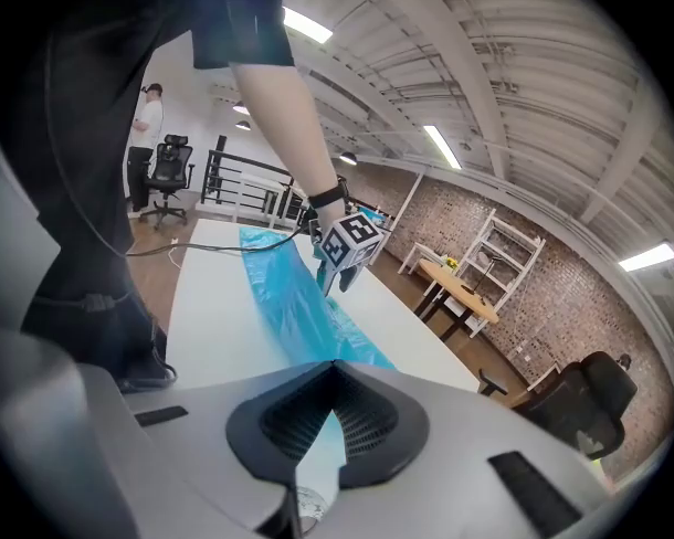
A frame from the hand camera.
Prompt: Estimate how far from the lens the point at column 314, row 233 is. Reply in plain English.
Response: Depth: 36cm.

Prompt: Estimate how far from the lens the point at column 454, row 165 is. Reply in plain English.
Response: Depth: 231cm.

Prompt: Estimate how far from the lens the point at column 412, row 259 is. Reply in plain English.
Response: Depth: 389cm.

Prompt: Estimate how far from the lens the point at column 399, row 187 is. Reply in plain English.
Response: Depth: 434cm.

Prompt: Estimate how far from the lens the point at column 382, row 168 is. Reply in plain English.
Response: Depth: 481cm.

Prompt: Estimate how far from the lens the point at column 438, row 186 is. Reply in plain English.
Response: Depth: 349cm.

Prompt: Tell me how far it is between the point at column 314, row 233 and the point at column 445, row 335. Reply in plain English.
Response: Estimated: 182cm.

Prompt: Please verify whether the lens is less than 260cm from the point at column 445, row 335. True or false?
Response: True

